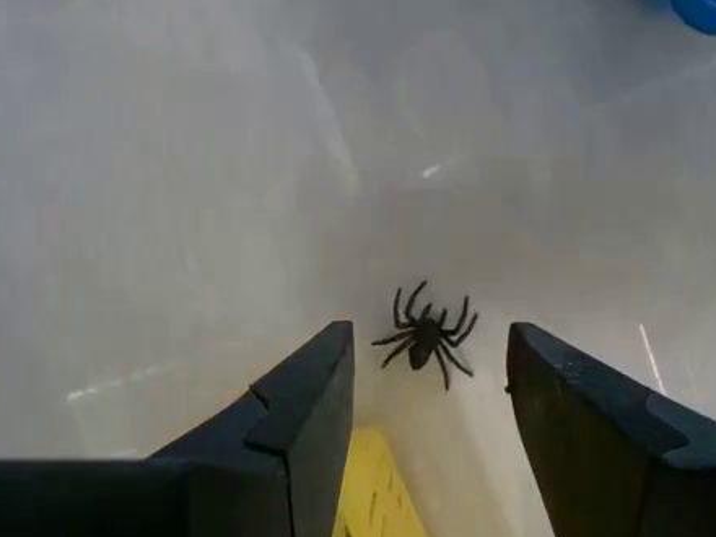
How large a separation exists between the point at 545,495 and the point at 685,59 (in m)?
0.115

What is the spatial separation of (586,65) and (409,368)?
0.102m

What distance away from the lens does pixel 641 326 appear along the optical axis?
146 mm

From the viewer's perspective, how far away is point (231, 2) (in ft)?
0.523

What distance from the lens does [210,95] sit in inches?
6.58

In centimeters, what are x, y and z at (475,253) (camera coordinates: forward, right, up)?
(15.5, 3.5, 0.5)

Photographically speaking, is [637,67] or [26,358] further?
[26,358]

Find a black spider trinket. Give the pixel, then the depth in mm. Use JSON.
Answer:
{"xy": [427, 334], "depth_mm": 163}

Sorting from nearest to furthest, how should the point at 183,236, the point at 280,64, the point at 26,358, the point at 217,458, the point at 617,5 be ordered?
the point at 217,458 → the point at 617,5 → the point at 280,64 → the point at 183,236 → the point at 26,358

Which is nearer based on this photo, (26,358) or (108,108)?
(108,108)

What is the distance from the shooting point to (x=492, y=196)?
0.493 ft

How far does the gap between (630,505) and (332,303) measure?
0.380ft

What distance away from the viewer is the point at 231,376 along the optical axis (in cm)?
18.6

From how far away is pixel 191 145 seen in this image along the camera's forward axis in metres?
0.172

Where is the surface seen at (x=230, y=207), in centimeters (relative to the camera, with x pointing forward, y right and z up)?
(17.3, -4.1, 2.0)

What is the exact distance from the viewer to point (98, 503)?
0.035 m

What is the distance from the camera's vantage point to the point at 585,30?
0.443 ft
